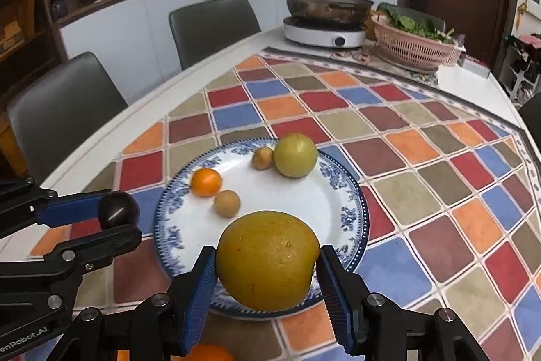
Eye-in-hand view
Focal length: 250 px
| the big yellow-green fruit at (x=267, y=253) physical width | 4.6 cm. |
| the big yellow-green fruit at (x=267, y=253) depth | 10.7 cm. |
